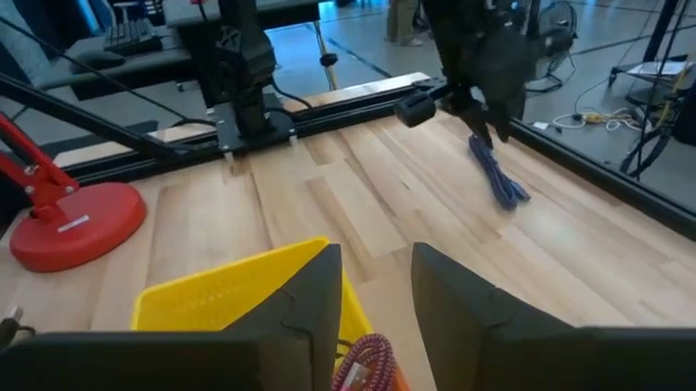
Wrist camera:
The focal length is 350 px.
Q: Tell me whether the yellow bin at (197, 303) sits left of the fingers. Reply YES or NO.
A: YES
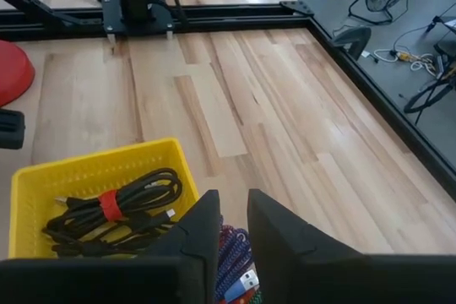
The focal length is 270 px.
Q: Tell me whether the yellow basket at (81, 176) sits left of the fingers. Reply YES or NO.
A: YES
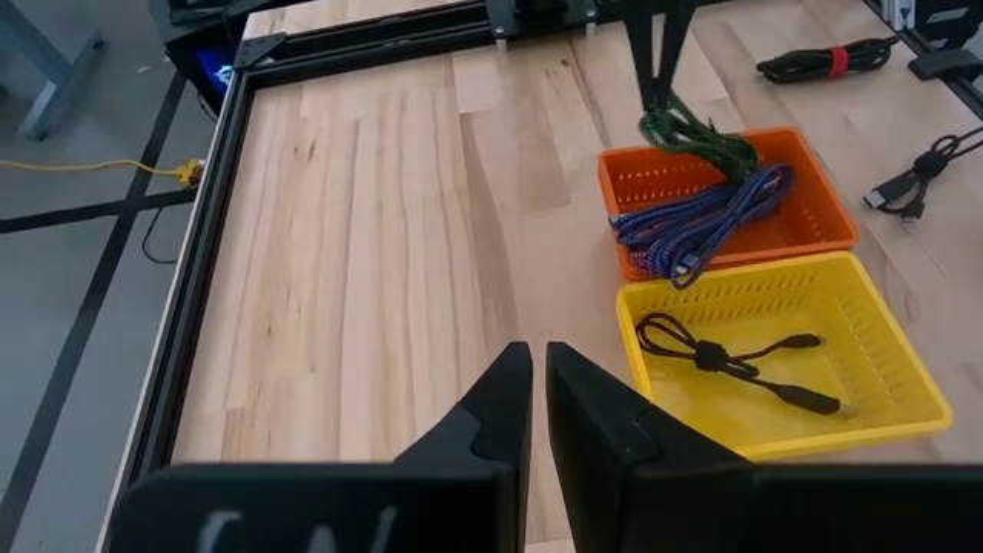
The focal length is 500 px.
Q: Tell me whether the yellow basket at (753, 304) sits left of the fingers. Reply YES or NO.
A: NO
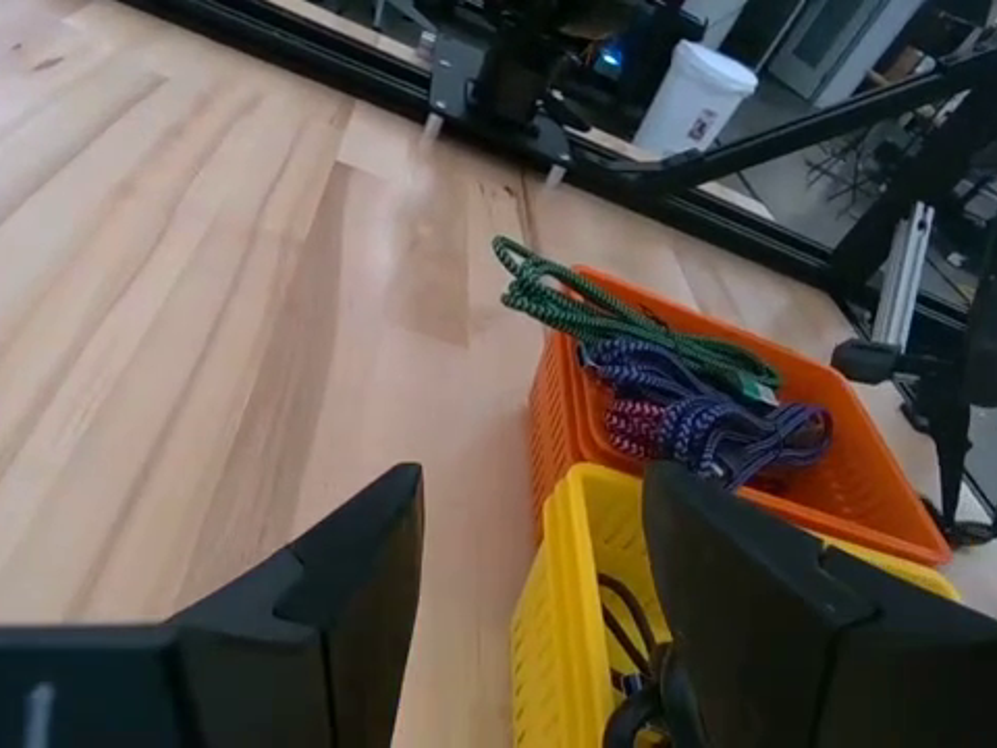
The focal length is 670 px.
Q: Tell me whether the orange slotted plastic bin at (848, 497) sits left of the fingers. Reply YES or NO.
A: NO
